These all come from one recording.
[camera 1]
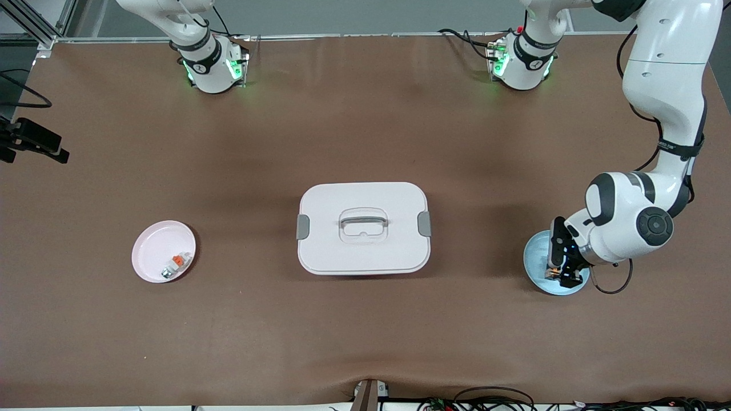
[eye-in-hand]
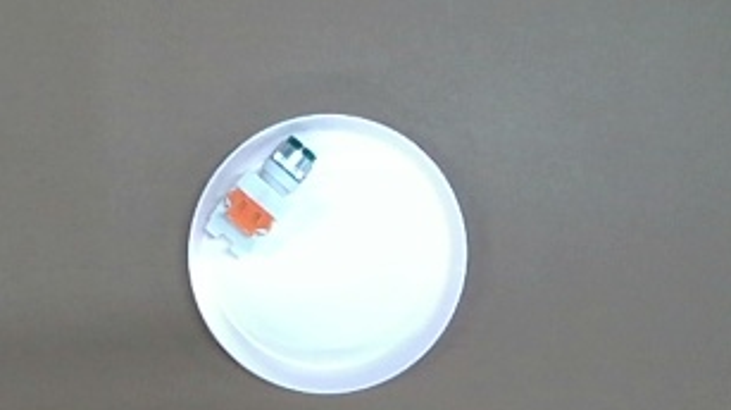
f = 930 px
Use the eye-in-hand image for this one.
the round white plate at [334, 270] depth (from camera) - 0.624 metres
